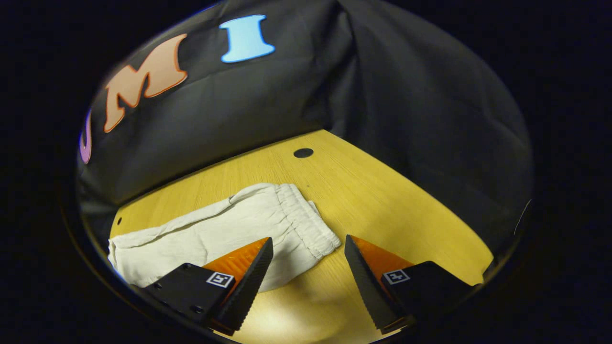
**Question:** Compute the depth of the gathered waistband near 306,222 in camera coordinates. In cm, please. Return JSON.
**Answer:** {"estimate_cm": 20.2}

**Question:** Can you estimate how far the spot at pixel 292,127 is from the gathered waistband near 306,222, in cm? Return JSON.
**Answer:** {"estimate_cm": 42.0}

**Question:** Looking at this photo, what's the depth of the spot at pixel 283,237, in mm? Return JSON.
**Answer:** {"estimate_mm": 193}

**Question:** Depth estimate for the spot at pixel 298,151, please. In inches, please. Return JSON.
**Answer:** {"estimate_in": 17.7}

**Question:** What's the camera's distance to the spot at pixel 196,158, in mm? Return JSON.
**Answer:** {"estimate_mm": 417}

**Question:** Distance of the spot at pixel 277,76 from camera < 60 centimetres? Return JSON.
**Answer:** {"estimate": true}

